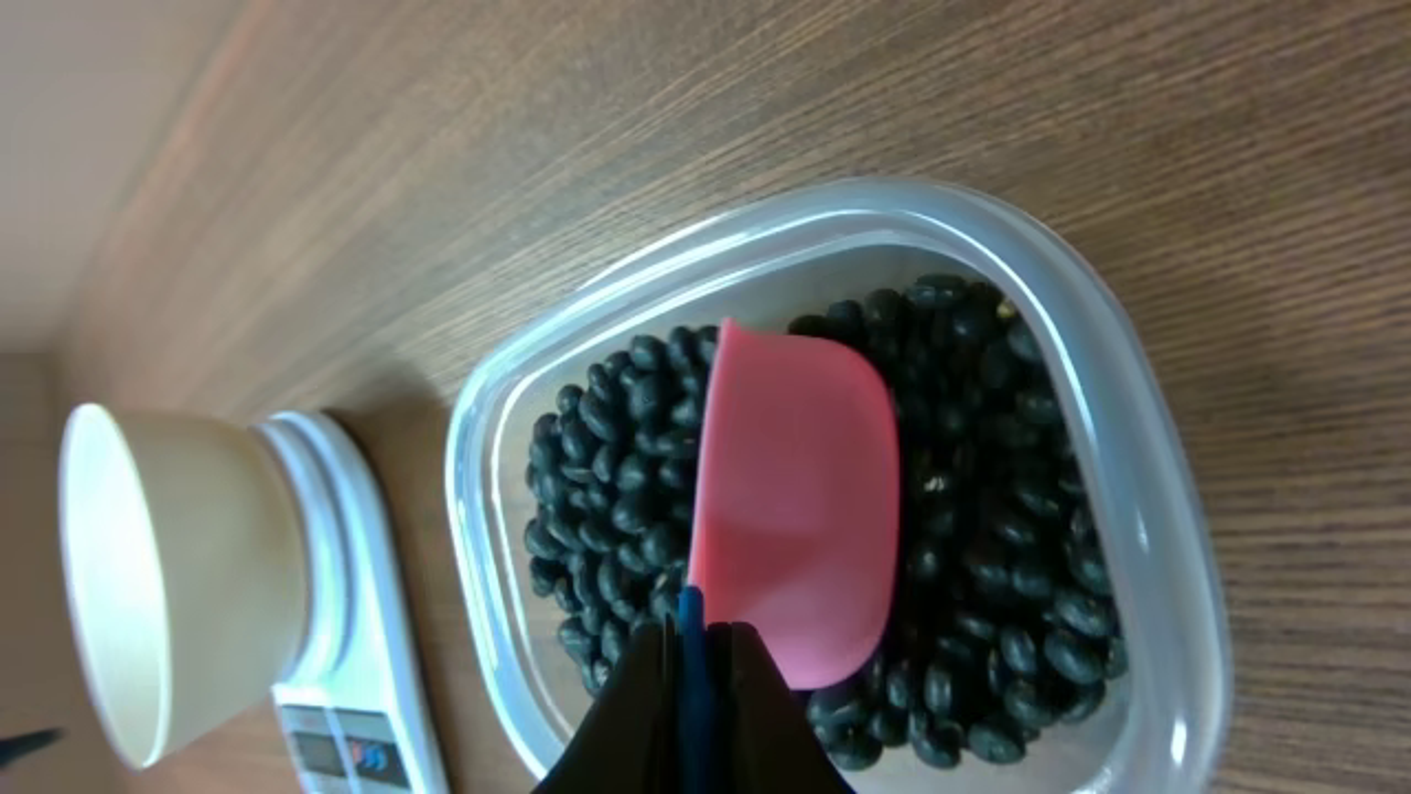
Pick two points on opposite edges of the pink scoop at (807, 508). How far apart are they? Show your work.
Actual span ≈ 3.8 cm
Edge pixels: (698, 498), (898, 518)
Span in the image = √((898 − 698)² + (518 − 498)²) = 201 px
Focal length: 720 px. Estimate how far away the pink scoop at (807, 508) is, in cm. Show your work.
Depth = focal length × actual span ÷ span in the image = 720 × 3.8 ÷ 201 = 13.6 cm
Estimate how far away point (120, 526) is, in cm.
38.6
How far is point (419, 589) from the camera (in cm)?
34.9
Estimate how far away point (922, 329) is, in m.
0.144
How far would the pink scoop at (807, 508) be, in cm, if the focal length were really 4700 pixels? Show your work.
Depth = focal length × actual span ÷ span in the image = 4700 × 3.8 ÷ 201 = 88.9 cm
